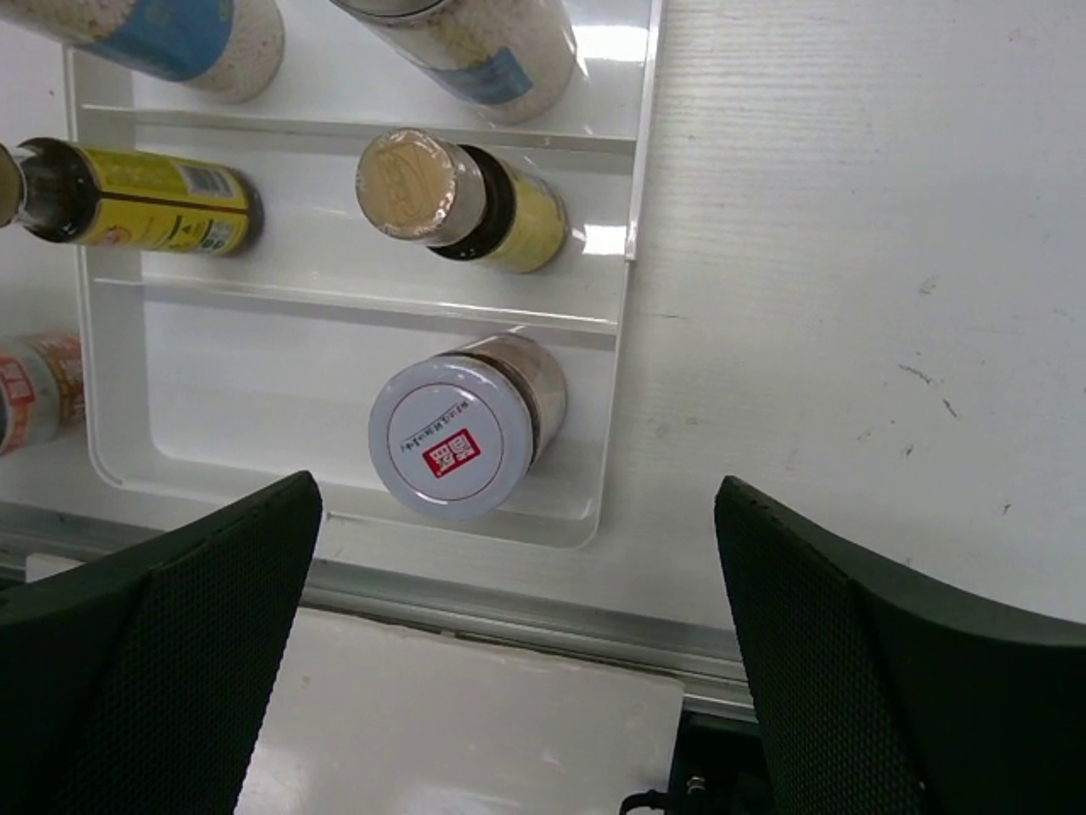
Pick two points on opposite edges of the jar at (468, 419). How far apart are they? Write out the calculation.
Physical size ≈ 5.9 cm
Edges: (444, 353), (499, 505)
Apparent size = sqrt((499 - 444)^2 + (505 - 353)^2) = 162 px
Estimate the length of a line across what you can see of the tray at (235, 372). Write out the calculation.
Physical size ≈ 26.7 cm
Edges: (80, 273), (628, 273)
Apparent size = 628 - 80 = 548 px
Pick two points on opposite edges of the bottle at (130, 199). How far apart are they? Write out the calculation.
Physical size ≈ 3.7 cm
Edges: (126, 247), (134, 152)
Apparent size = sqrt((134 - 126)^2 + (247 - 152)^2) = 95 px
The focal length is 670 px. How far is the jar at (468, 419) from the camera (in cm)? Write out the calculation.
Distance from the camera = focal length * physical size / apparent size = 670 * 5.9 / 162 = 24.4 cm
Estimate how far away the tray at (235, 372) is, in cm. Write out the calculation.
Distance from the camera = focal length * physical size / apparent size = 670 * 26.7 / 548 = 32.6 cm
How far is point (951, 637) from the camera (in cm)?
6.4
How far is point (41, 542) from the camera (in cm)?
41.8
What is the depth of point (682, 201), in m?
0.30
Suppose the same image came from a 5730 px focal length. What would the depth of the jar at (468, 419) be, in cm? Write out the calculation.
Distance from the camera = focal length * physical size / apparent size = 5730 * 5.9 / 162 = 208.7 cm
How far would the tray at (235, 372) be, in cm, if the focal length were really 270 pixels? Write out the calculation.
Distance from the camera = focal length * physical size / apparent size = 270 * 26.7 / 548 = 13.2 cm
